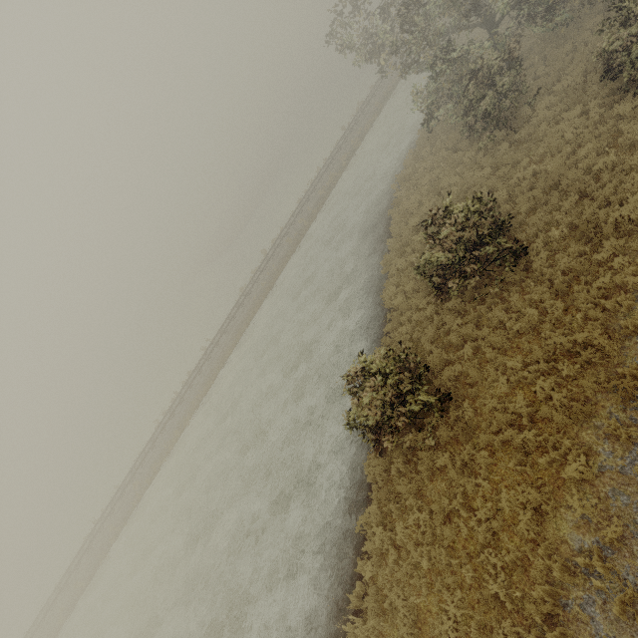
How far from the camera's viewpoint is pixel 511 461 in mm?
7523

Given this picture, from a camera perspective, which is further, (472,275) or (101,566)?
(101,566)

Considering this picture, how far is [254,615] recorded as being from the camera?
1131 centimetres

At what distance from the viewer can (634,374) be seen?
6676 millimetres

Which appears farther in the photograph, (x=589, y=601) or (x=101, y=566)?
(x=101, y=566)

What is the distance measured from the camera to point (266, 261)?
31250 mm

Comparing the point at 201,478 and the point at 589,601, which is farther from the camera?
the point at 201,478

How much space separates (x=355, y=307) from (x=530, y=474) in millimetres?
10945

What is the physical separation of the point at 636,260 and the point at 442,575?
9124 mm

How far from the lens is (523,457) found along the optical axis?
7.59 metres

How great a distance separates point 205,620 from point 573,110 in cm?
2448

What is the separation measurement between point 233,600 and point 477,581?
10107 millimetres

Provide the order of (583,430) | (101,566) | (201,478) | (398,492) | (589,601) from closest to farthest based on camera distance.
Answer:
(589,601) < (583,430) < (398,492) < (201,478) < (101,566)

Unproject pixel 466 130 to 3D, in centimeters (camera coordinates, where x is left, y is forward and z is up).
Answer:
(-740, 1606, 951)

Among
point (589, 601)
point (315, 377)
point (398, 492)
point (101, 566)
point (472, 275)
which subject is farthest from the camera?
point (101, 566)

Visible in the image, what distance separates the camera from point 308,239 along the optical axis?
28.9 metres

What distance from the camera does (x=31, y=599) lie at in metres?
34.4

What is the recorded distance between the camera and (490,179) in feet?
45.2

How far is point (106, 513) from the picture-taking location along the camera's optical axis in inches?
1057

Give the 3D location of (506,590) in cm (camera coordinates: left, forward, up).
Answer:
(-382, 649, -553)

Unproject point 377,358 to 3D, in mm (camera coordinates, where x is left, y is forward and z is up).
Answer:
(-1851, 10125, -1250)
